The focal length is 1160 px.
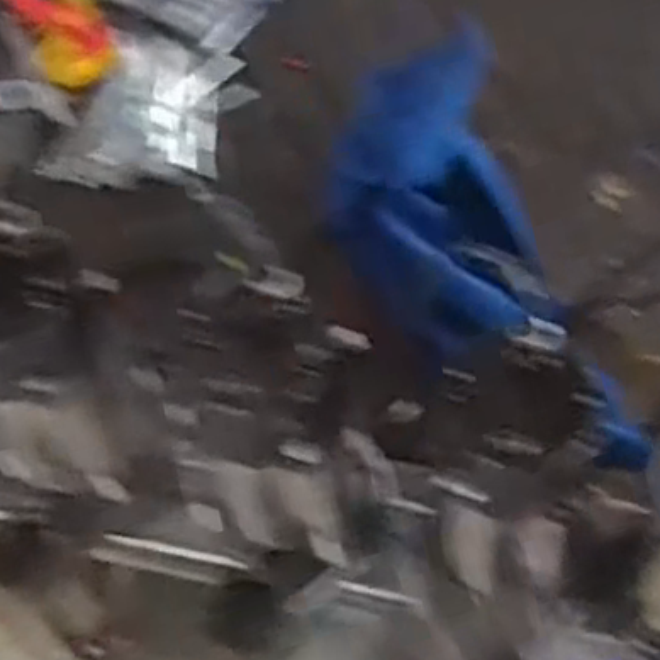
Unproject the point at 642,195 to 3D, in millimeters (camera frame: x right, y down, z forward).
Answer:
(271, -116, 979)

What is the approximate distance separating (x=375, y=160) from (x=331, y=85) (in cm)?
13.9

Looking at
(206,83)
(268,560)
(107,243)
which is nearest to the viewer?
(268,560)

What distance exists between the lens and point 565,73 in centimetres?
108.2

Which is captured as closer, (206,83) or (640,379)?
(640,379)

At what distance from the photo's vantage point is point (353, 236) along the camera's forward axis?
93.5cm

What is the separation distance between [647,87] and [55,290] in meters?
0.63

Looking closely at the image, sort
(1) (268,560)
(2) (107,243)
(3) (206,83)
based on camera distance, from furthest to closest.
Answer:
(3) (206,83) > (2) (107,243) > (1) (268,560)

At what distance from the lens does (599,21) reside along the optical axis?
1.07 m

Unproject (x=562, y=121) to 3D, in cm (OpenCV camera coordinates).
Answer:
(22.2, -20.0, 108.3)

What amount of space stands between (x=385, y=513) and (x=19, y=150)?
464 millimetres

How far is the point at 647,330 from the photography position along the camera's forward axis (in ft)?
2.91

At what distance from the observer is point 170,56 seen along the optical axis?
3.549ft

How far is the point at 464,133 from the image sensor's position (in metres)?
0.94

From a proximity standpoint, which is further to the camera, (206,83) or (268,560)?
(206,83)

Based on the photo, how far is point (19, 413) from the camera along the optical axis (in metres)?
0.76

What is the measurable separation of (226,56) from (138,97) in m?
0.09

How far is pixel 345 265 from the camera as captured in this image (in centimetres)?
93.4

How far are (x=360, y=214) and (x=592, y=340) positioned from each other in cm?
21.1

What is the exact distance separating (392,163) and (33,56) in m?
0.38

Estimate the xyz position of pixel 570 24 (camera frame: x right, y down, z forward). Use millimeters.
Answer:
(229, -292, 1075)

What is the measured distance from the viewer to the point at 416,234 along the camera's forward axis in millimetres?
915

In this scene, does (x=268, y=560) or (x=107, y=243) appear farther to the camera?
(x=107, y=243)
